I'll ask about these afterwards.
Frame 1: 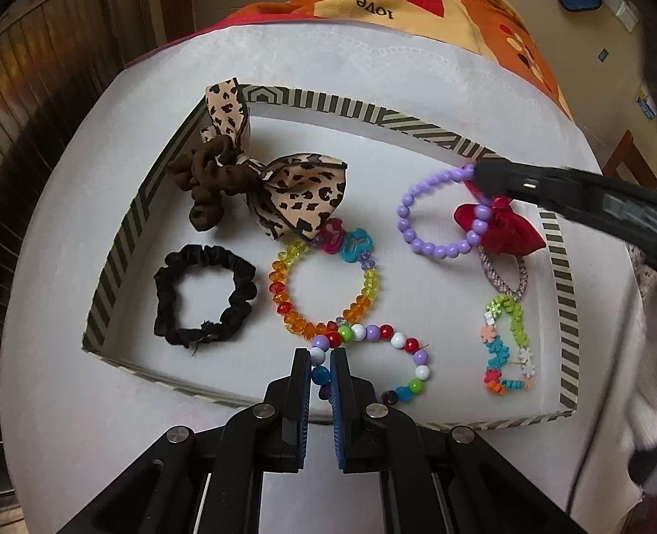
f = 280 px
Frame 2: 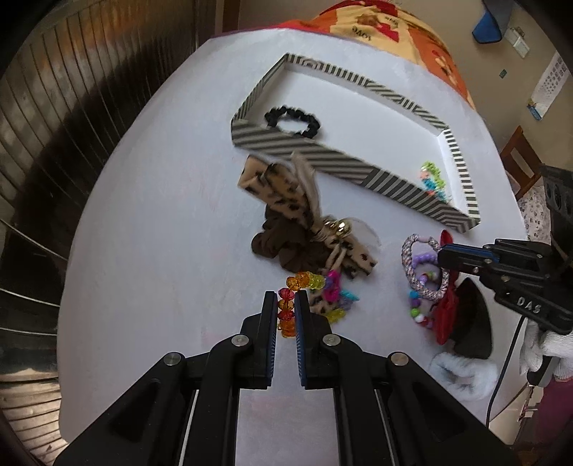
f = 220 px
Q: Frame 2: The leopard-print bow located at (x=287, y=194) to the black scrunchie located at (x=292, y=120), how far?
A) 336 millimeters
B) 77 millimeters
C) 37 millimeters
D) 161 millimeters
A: D
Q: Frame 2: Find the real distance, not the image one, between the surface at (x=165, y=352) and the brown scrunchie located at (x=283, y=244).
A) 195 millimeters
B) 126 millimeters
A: B
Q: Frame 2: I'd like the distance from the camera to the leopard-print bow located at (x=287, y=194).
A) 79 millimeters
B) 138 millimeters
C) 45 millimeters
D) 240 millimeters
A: B
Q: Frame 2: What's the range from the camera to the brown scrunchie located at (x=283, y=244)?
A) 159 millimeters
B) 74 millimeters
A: A
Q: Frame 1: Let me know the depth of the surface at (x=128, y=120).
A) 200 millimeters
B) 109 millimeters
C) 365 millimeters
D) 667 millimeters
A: A
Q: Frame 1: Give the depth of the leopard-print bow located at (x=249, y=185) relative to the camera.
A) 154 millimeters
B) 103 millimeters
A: A
